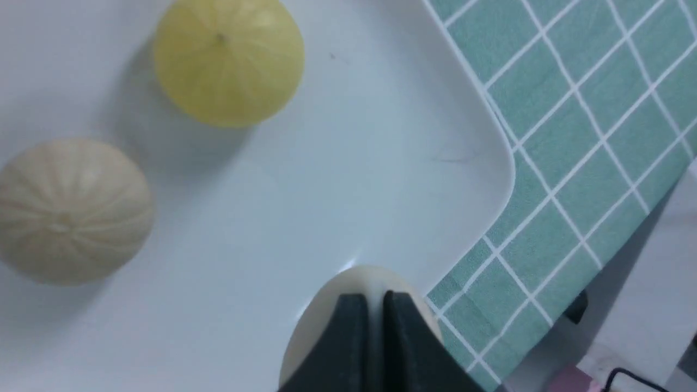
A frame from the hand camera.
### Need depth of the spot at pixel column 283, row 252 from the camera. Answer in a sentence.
The camera is separated from the spot at pixel column 283, row 252 by 8.7 in.

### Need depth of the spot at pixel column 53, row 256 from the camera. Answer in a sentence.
The camera is separated from the spot at pixel column 53, row 256 by 6.5 in.

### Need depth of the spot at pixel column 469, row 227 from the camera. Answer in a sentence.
The camera is separated from the spot at pixel column 469, row 227 by 10.4 in.

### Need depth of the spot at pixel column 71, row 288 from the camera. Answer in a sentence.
The camera is separated from the spot at pixel column 71, row 288 by 7.4 in.

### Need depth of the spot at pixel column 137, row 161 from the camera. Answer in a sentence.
The camera is separated from the spot at pixel column 137, row 161 by 7.6 in.

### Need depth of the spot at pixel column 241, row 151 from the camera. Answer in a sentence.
The camera is separated from the spot at pixel column 241, row 151 by 8.3 in.

